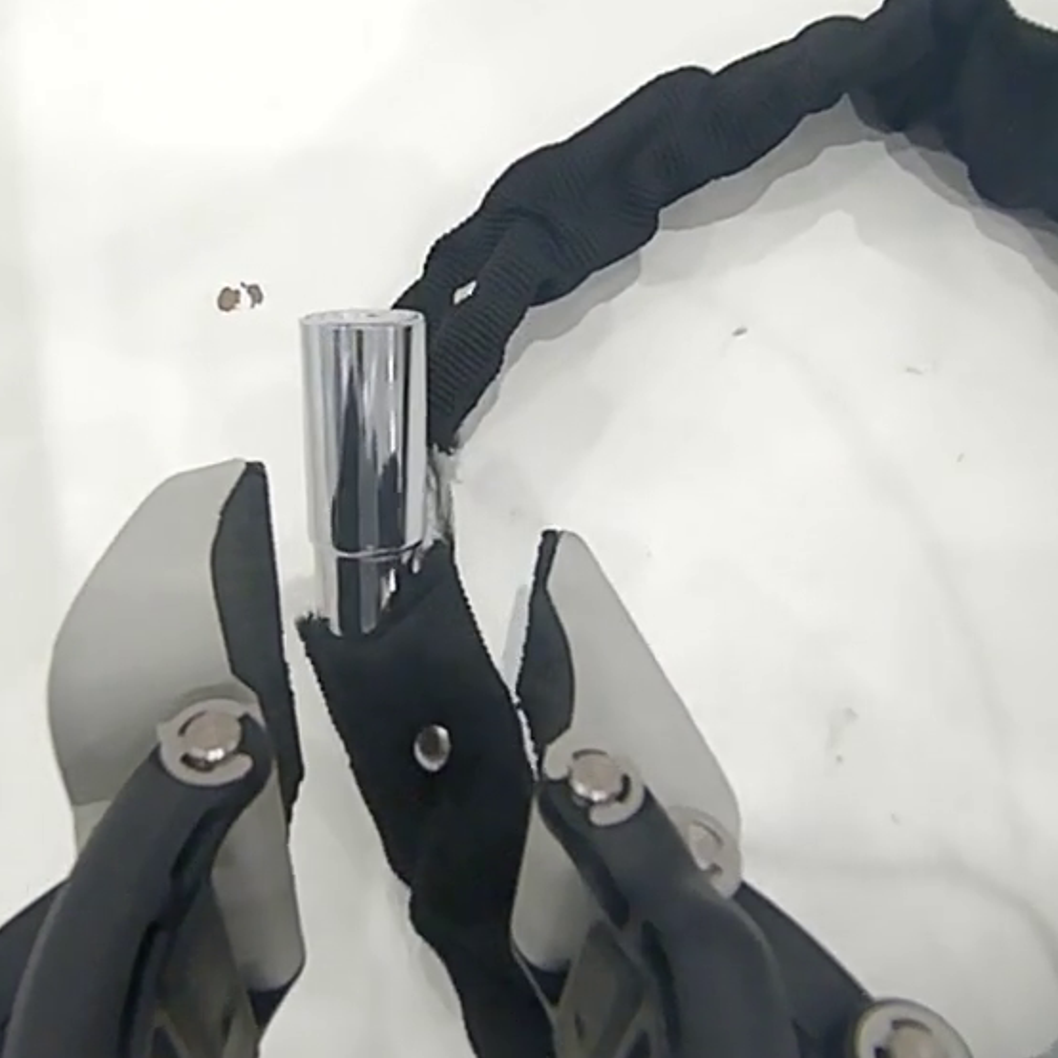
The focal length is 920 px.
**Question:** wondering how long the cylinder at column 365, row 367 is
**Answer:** Around 4.5 cm long.

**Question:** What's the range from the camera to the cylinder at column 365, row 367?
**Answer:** The depth is 12.8 cm.

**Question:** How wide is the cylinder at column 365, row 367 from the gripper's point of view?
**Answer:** Approximately 1.7 cm.

